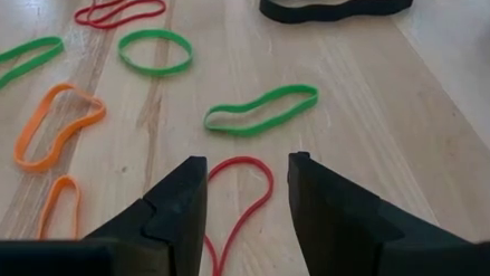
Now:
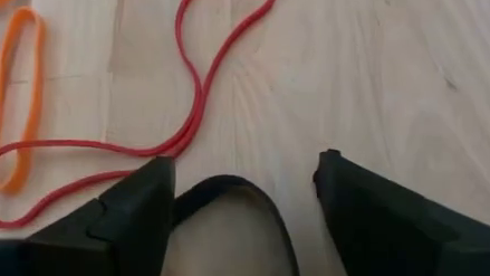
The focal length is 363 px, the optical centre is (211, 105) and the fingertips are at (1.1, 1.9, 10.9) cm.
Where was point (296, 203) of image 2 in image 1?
out of view
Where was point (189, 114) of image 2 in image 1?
out of view
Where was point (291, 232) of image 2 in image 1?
out of view
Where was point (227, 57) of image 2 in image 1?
[237, 236]
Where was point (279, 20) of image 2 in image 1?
[276, 209]
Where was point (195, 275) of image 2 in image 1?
out of view
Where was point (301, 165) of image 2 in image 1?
out of view
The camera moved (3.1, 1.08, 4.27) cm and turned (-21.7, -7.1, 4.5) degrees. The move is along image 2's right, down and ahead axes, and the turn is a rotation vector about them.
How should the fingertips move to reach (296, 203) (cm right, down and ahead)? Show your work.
Same point in image 1: out of view, so can't triangulate
Depth ≈ 11.4 cm
Right of the camera = (x − centre x) × depth / focal length = (296 − 211) × 11.4 / 363 = 2.7 cm
Down from the camera = (y − centre y) × depth / focal length = (203 − 105) × 11.4 / 363 = 3.1 cm
Offset = (right, down, depth) − fingertips = (2.7, 3.1, 11.4) − (1.1, 1.9, 10.9) = (1.6, 1.2, 0.5) cm
Between the fingers? maybe
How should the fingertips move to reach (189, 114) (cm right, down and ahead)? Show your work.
Same point in image 1: out of view, so can't triangulate
Depth ≈ 13.3 cm
Right of the camera = (x − centre x) × depth / focal length = (189 − 211) × 13.3 / 363 = -0.8 cm
Down from the camera = (y − centre y) × depth / focal length = (114 − 105) × 13.3 / 363 = 0.3 cm
Offset = (right, down, depth) − fingertips = (-0.8, 0.3, 13.3) − (1.1, 1.9, 10.9) = (-1.9, -1.6, 2.4) cm
Between the fingers? no
